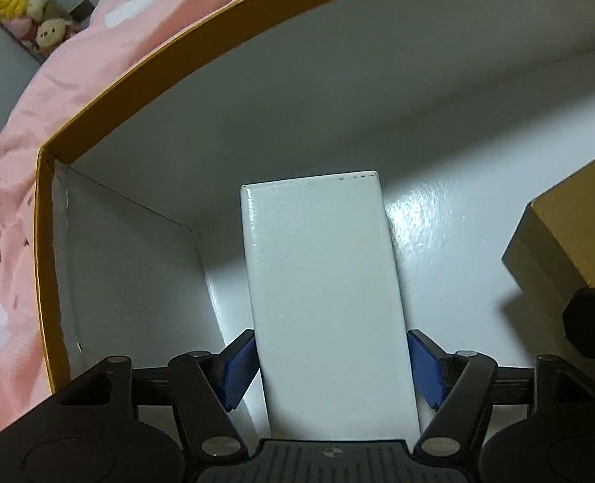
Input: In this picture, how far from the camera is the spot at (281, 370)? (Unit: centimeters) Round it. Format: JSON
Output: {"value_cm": 13}
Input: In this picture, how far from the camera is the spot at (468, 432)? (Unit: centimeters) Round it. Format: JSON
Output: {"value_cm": 6}
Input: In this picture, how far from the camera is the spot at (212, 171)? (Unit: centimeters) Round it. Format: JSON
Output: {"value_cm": 18}
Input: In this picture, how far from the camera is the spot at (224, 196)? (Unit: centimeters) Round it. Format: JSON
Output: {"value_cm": 20}
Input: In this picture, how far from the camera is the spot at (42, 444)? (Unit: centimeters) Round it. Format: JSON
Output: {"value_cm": 5}
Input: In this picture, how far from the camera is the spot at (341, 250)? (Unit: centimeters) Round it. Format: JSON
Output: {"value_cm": 14}
